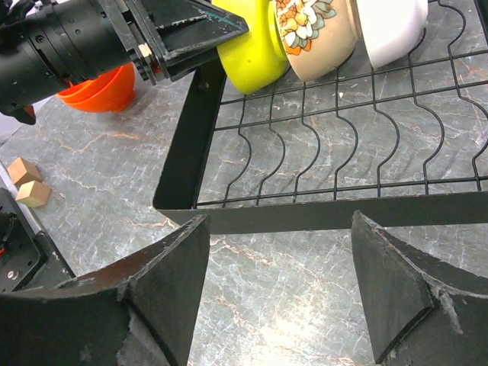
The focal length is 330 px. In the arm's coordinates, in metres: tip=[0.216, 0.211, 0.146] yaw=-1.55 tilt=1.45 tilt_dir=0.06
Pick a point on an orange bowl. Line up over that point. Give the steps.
Orange bowl: pixel (100, 95)
Spot straight below the gripper: (340, 291)
Gap right in the picture ≈ -0.286 m
Gap up in the picture ≈ 0.264 m
Picture right, in the arm's axes = (cos(yaw), sin(yaw)) = (cos(-1.55), sin(-1.55)) = (0.021, -1.000)
Picture up, in the arm's axes = (-sin(yaw), cos(yaw)) = (1.000, 0.021)
Move = gap right × picture right + gap up × picture up = -0.286 × (0.021, -1.000) + 0.264 × (1.000, 0.021) = (0.258, 0.292) m
New position = tip + move = (0.216, 0.211) + (0.258, 0.292) = (0.474, 0.503) m
Length of the move = √(0.258² + 0.292²) = 0.390 m
Already lined up (within 0.02 m)? 0.390 ≥ 0.02, so no
